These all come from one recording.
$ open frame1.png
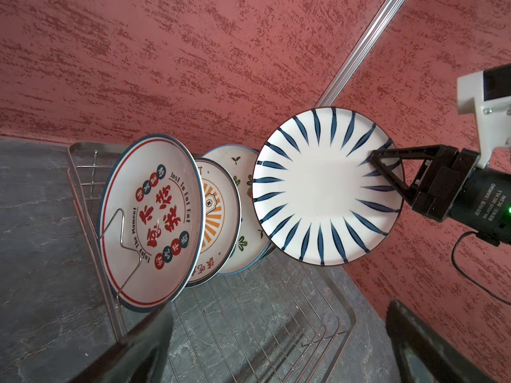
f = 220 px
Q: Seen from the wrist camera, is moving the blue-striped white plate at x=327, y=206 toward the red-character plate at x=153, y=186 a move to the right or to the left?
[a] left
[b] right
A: [a] left
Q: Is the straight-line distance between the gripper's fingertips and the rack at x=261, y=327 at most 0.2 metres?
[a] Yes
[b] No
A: [b] No
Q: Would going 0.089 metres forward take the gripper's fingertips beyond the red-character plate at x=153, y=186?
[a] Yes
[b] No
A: [b] No
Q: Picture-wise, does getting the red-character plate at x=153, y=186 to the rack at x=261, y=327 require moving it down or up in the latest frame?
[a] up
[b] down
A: [b] down
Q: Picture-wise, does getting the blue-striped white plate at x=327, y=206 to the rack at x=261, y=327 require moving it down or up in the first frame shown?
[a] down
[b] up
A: [a] down
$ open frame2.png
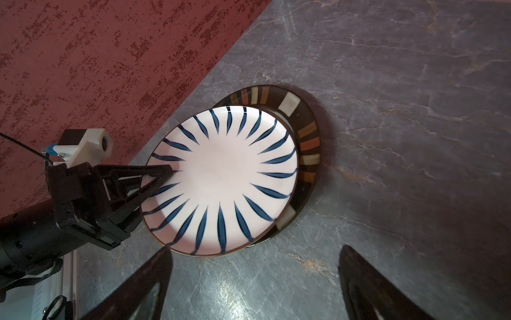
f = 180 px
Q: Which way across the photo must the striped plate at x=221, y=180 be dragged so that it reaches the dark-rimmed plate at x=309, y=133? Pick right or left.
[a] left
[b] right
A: [b] right
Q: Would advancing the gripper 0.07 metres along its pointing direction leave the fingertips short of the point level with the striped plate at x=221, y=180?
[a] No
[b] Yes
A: [b] Yes
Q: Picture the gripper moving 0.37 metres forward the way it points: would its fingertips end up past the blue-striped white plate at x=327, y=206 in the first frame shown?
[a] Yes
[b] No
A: [a] Yes
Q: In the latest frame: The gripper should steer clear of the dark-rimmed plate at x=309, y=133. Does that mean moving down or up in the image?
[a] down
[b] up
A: [a] down
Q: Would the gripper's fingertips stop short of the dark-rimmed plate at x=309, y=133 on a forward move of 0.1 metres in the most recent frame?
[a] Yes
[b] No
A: [a] Yes
